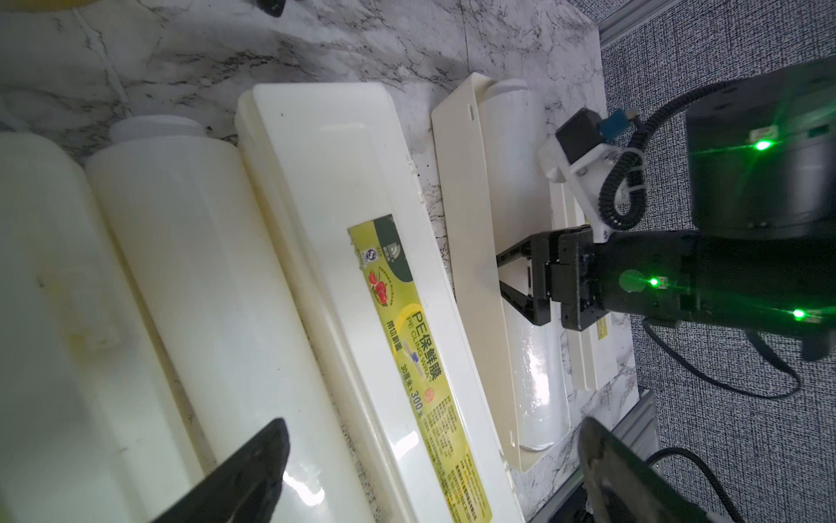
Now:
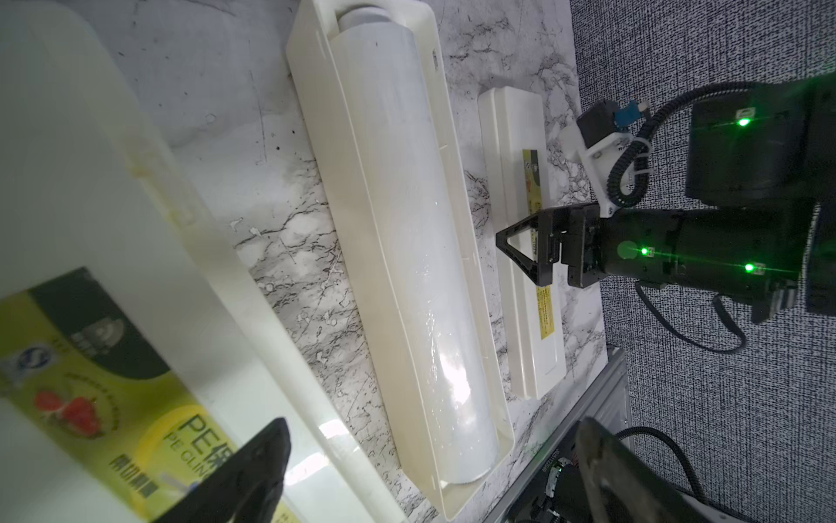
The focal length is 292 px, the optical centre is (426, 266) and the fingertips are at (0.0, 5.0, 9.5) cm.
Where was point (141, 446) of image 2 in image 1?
[398, 319]
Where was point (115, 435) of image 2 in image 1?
[390, 308]
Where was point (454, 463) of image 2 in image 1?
[529, 428]
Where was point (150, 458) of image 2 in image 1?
[400, 328]
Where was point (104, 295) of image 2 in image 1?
[395, 231]
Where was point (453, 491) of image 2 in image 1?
[526, 454]
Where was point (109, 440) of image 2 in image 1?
[388, 309]
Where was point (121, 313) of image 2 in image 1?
[400, 242]
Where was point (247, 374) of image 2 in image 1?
[440, 295]
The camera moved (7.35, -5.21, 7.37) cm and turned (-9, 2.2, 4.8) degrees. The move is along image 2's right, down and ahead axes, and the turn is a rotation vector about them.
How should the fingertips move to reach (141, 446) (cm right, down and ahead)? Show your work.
Same point in image 1: (398, 319)
Lens distortion: small
Corrected for the turn = (398, 319) rotated by (9, -2.2, -4.8) degrees = (390, 275)
Shift in x = 390 − 141 = 249 px
Pixels from centre = 390 − 426 = -36 px
Depth = (focal length × move right − pixels from centre × move ahead) ÷ shift = (292 × 7.35 − (-36) × 7.37) ÷ 249 = (2146.2 − (-265.32)) ÷ 249 = 2411.52 ÷ 249 = 9.7 cm
Right of the camera ≈ -9.5 cm
Down from the camera ≈ 5.6 cm
Offset = (right, down, depth) − fingertips = (-9.5, 5.6, 9.7) − (0.0, 5.0, 9.5) = (-9.5, 0.6, 0.2) cm
Would closing now pinch that exact spot? no
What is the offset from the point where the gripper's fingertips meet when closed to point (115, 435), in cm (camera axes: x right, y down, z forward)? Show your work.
Same point in image 1: (390, 308)
Lens distortion: small
Corrected for the turn = (390, 308) rotated by (9, -2.2, -4.8) degrees = (381, 265)
Shift in x = 381 − 115 = 266 px
Pixels from centre = 381 − 426 = -45 px
Depth = (focal length × move right − pixels from centre × move ahead) ÷ shift = (292 × 7.35 − (-45) × 7.37) ÷ 266 = (2146.2 − (-331.65)) ÷ 266 = 2477.85 ÷ 266 = 9.3 cm
Right of the camera ≈ -10.0 cm
Down from the camera ≈ 5.0 cm
Offset = (right, down, depth) − fingertips = (-10.0, 5.0, 9.3) − (0.0, 5.0, 9.5) = (-10.0, 0.0, -0.2) cm
Would closing now pinch that exact spot? no
